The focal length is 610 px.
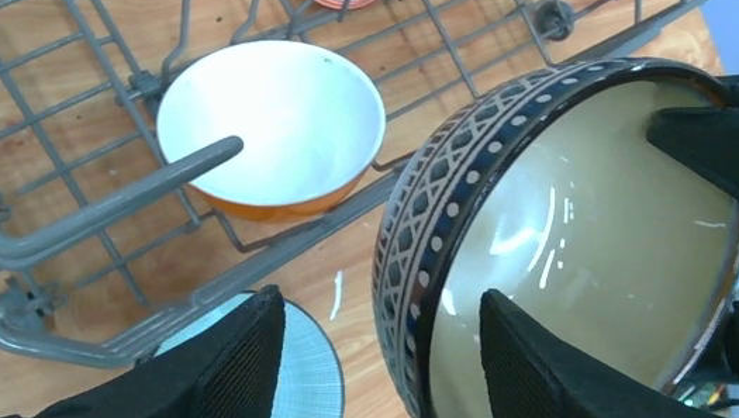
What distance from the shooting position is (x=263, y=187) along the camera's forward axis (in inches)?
11.82

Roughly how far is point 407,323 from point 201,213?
28.8cm

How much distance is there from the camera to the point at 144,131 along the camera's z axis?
367 mm

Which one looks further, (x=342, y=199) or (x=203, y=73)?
(x=203, y=73)

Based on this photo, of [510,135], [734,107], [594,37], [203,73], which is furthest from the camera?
[594,37]

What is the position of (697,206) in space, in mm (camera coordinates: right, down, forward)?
(92, -1, 168)

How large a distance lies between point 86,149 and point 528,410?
1.085 ft

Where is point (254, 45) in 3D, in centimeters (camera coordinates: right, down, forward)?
(-6.6, -9.3, 35.0)

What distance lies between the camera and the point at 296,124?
0.348 m

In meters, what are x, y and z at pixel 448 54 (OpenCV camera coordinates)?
(0.065, -0.127, 0.501)

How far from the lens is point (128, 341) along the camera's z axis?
21.5cm

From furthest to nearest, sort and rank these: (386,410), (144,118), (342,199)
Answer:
(386,410), (144,118), (342,199)

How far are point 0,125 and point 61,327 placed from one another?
0.117 metres

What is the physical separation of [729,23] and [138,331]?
0.763 metres

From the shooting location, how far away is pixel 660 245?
175mm

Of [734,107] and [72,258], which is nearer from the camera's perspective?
[734,107]

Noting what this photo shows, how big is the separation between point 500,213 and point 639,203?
40 mm

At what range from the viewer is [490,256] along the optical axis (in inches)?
7.13

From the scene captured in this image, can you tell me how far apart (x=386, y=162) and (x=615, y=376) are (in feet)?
1.204

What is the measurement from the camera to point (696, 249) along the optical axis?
0.172 m

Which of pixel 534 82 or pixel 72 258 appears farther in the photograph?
pixel 72 258

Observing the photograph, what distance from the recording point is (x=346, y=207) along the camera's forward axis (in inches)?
10.50

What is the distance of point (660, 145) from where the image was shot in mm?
160
